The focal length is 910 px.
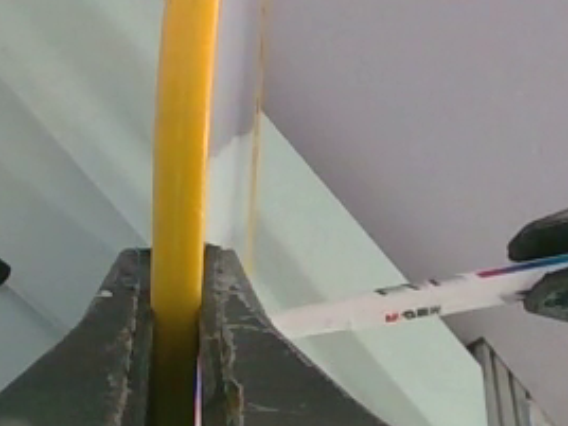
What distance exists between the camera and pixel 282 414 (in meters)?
0.083

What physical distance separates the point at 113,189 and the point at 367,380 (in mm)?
248

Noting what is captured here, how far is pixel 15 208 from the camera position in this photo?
449 millimetres

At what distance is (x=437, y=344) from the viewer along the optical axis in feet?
2.786

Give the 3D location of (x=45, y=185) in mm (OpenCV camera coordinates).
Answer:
(-130, -15, 483)

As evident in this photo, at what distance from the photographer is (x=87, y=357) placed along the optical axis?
3.78 inches

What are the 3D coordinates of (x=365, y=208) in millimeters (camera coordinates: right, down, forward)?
(78, -6, 928)

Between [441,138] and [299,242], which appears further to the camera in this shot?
[441,138]

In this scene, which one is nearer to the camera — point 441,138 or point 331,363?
point 331,363

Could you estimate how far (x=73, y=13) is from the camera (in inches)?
25.48

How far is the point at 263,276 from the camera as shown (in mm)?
641

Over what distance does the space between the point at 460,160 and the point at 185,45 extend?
812 millimetres

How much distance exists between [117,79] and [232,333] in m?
0.558

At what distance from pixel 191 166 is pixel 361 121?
796 millimetres

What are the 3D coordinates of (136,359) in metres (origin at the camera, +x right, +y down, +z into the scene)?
(-0.016, 0.016, 0.099)

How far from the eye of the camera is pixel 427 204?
91.9 cm

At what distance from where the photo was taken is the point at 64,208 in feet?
1.591

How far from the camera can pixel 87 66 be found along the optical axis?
613 mm

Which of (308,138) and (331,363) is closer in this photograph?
(331,363)

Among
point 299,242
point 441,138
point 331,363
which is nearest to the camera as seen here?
point 331,363

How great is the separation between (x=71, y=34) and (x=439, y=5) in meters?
0.374

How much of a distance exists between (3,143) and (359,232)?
464 millimetres

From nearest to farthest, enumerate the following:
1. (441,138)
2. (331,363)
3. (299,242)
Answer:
(331,363) < (299,242) < (441,138)
